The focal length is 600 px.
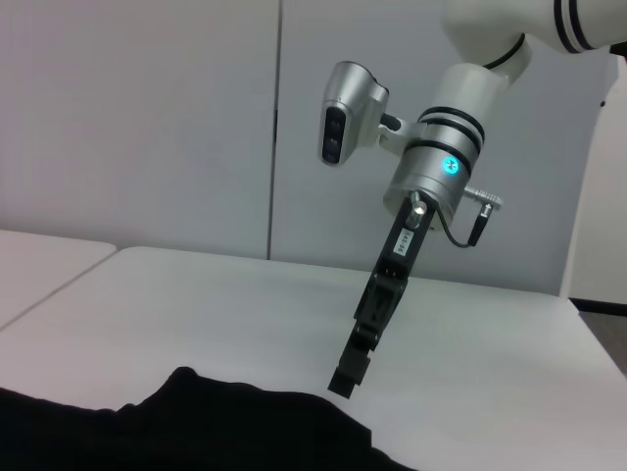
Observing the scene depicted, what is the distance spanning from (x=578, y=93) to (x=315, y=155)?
32.3 centimetres

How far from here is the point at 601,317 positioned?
270.5cm

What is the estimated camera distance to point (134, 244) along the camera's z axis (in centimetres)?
84.1

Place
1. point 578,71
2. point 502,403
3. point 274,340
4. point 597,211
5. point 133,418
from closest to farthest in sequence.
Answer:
point 133,418
point 502,403
point 274,340
point 578,71
point 597,211

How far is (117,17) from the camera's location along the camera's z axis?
0.758 meters

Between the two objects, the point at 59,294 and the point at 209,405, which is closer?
the point at 209,405

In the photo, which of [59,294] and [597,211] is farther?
[597,211]

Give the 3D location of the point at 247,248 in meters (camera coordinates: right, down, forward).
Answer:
(-0.082, 0.013, 0.825)

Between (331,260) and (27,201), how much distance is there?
0.433m

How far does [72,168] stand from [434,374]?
1.843ft

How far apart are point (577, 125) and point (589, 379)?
325 millimetres

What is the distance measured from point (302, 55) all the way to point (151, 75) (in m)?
0.197

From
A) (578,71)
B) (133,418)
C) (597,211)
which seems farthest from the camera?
(597,211)

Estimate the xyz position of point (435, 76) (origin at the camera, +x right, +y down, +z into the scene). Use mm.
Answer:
(157, -199, 732)

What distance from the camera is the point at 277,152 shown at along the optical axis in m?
0.782

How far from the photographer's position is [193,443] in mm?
403

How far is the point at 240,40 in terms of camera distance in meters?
0.748

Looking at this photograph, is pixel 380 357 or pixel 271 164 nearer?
pixel 380 357

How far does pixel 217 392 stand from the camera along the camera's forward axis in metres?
0.471

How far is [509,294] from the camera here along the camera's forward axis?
2.459ft

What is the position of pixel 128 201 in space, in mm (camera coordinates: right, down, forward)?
(-246, -52, 827)

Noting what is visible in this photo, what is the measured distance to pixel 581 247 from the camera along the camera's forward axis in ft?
8.395

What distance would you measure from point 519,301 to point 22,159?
0.682m
